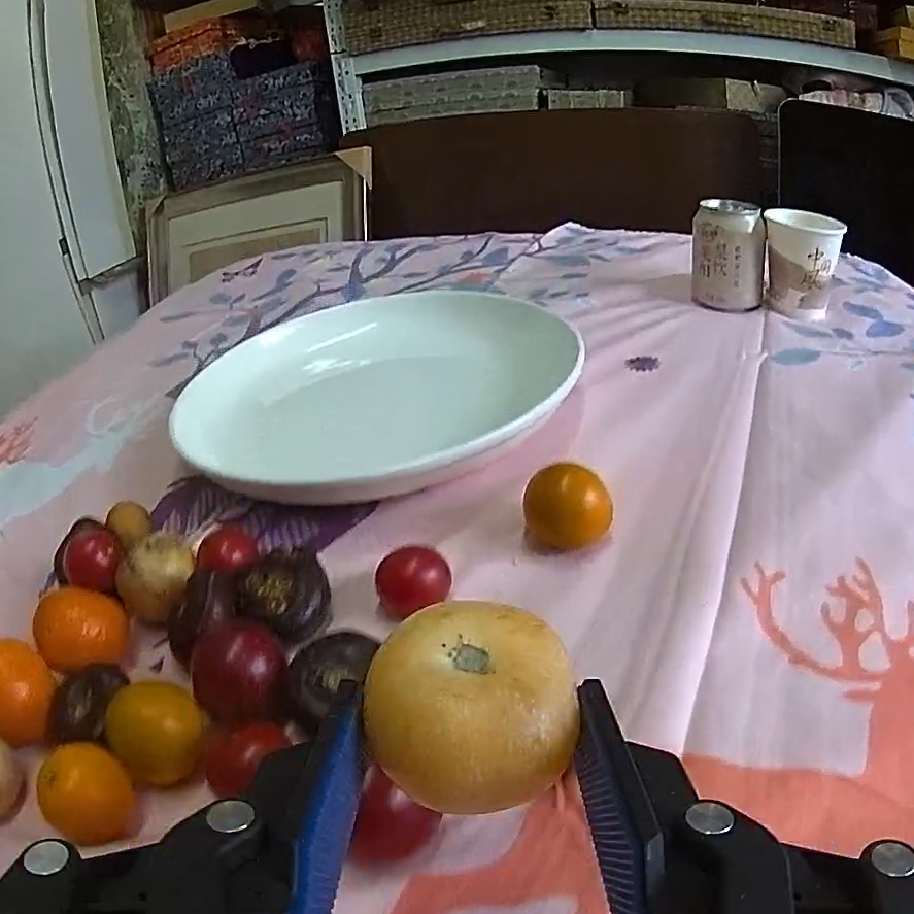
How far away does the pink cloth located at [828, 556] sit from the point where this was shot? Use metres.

about 0.248 m

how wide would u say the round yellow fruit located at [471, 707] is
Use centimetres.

about 3.9 cm

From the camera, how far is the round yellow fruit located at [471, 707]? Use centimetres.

about 10.4 cm

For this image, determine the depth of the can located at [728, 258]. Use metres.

about 0.457 m

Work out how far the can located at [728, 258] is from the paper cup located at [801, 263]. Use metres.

about 0.062 m

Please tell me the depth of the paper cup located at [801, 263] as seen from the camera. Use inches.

about 16.9 in

